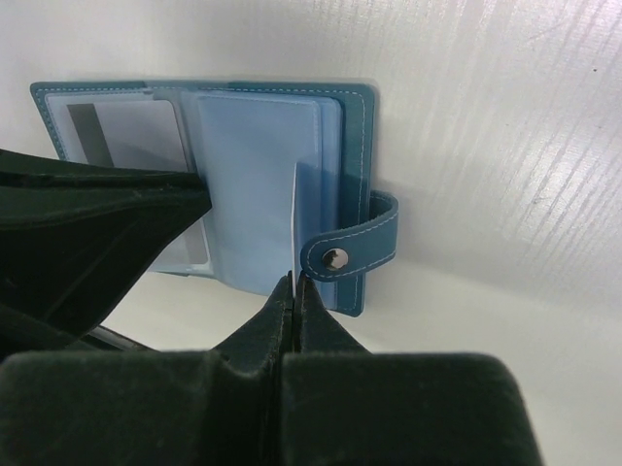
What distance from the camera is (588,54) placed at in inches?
4.44

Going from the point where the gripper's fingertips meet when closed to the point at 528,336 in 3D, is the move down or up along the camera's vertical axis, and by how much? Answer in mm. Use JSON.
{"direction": "down", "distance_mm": 25}

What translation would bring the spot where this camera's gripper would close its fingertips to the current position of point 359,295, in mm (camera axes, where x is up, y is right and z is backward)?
(-9, 27, -29)

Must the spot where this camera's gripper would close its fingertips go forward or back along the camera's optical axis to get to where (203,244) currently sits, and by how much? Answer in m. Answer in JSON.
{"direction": "forward", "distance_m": 0.050}

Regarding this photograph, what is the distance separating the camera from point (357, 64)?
0.136m

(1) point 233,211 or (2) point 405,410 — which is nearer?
(2) point 405,410

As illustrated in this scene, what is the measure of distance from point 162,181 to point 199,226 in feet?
0.113

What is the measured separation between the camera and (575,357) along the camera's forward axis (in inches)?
6.40

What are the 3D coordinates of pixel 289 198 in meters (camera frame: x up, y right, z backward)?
(0.016, -0.010, -0.162)

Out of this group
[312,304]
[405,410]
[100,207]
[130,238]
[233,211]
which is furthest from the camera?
[233,211]

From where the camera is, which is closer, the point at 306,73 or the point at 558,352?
the point at 306,73

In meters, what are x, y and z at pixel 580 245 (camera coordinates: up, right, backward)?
(-0.004, 0.099, -0.140)

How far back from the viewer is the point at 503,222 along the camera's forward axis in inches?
5.73

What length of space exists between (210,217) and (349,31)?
104mm

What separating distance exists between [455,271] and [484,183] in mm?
41

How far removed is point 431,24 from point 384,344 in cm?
14.5

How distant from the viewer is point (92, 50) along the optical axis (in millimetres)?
170

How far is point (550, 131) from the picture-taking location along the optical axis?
0.126 meters

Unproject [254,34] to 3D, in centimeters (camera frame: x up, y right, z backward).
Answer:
(7.6, -2.2, -14.3)

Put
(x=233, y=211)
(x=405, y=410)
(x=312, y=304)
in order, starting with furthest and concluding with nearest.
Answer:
(x=233, y=211) → (x=312, y=304) → (x=405, y=410)

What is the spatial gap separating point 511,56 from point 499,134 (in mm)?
25

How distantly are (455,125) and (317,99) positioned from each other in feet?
0.166

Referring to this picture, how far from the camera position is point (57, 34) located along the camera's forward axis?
172 millimetres

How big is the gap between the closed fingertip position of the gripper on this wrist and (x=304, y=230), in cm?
2.5

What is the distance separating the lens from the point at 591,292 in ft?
0.482

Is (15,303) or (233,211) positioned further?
(233,211)

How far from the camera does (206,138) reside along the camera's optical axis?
0.163 m
